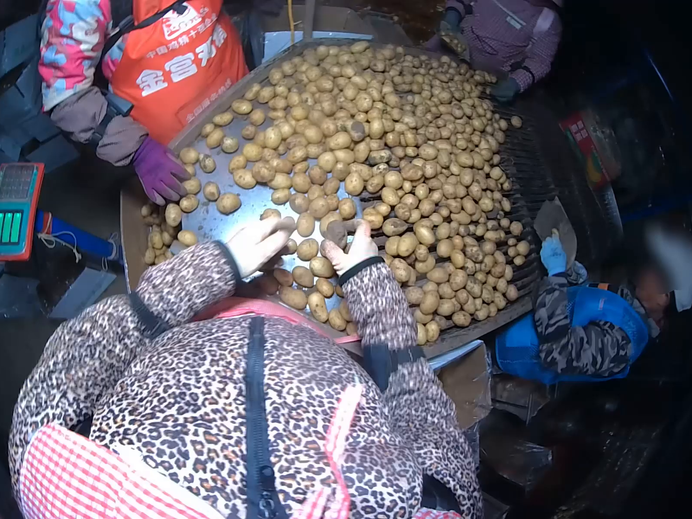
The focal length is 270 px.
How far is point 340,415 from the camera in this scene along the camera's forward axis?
0.164m

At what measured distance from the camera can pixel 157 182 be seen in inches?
16.57

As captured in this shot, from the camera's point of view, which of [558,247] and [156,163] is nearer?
[156,163]

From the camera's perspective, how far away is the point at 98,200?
78.9cm

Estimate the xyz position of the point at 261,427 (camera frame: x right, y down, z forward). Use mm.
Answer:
(-54, 114, 147)

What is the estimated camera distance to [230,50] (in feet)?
1.635

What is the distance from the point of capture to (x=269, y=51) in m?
0.692

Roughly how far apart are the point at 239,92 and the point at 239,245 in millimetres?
506

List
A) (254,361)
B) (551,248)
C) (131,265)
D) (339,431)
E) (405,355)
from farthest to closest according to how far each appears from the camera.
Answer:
(551,248)
(131,265)
(405,355)
(254,361)
(339,431)

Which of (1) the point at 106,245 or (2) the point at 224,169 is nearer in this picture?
(2) the point at 224,169

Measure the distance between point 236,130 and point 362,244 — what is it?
47.4 cm

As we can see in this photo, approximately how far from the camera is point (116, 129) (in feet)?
1.019

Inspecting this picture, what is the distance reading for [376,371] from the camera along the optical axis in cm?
34.3

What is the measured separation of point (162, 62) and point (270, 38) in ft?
1.503

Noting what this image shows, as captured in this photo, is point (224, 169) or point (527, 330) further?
point (527, 330)

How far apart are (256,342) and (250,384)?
0.046 meters

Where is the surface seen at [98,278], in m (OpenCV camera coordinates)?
(-1.067, 0.082, 0.779)

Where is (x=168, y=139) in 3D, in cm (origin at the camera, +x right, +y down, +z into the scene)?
(-43.6, -31.0, 51.1)

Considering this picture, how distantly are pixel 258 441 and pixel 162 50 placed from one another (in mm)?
640

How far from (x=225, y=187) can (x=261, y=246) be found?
1.011ft

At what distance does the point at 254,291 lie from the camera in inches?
20.30

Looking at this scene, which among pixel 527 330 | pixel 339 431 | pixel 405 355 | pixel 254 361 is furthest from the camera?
pixel 527 330

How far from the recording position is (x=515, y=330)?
74.0cm
